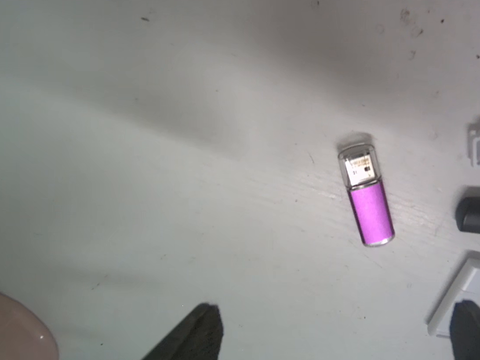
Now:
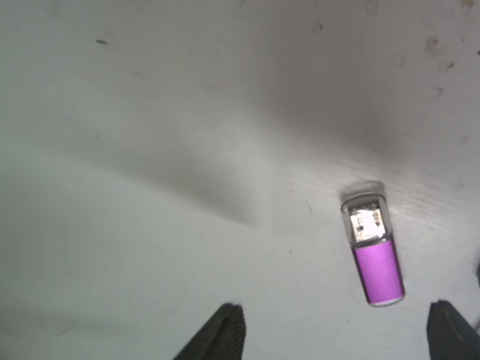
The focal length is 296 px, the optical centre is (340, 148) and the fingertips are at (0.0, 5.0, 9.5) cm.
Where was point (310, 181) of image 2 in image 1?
[310, 134]
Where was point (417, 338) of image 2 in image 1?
[408, 282]
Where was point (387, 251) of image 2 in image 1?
[377, 193]
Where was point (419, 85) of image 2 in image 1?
[396, 49]
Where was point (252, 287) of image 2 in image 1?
[262, 235]
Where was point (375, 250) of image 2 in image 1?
[367, 192]
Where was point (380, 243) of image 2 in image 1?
[371, 186]
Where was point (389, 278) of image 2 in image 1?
[380, 220]
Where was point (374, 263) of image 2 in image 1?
[367, 207]
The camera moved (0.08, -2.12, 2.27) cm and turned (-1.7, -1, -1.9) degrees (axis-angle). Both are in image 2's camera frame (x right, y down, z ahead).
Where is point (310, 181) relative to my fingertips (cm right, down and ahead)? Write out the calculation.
Match in image 1: (310, 134)
Lens distortion: small
Corrected for the turn = (310, 134) rotated by (1.7, 1, 1.9) degrees = (316, 124)
Disparity in y = 124 − 181 = -57 px
Pixels from centre = 124 − 148 = -24 px
Depth = (focal length × move down − pixels from centre × move ahead) ÷ disparity = (296 × (-2.12) − (-24) × 2.27) ÷ (-57) = (-627.52 − (-54.48)) ÷ (-57) = -573.04 ÷ (-57) = 10.1 cm
Right of the camera = (x − centre x) × depth ÷ focal length = (310 − 340) × 10.1 ÷ 296 = -1.0 cm
Down from the camera = (y − centre y) × depth ÷ focal length = (181 − 148) × 10.1 ÷ 296 = 1.1 cm
From the fingertips = (right, down, depth) − fingertips = (-1.0, 1.1, 10.1) − (0.0, 5.0, 9.5) = (-1.0, -3.9, 0.6) cm
Between the fingers? no
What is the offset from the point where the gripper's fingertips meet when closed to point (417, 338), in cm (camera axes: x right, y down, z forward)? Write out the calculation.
Match in image 1: (408, 282)
Lens distortion: small
Corrected for the turn = (408, 282) rotated by (1.7, 1, 1.9) degrees = (408, 274)
Disparity in y = 274 − 338 = -64 px
Pixels from centre = 274 − 148 = 126 px
Depth = (focal length × move down − pixels from centre × move ahead) ÷ disparity = (296 × (-2.12) − 126 × 2.27) ÷ (-64) = (-627.52 − 286.02) ÷ (-64) = -913.54 ÷ (-64) = 14.3 cm
Right of the camera ≈ 3.7 cm
Down from the camera ≈ 8.6 cm
From the fingertips = (right, down, depth) − fingertips = (3.7, 8.6, 14.3) − (0.0, 5.0, 9.5) = (3.7, 3.6, 4.8) cm
Between the fingers? no
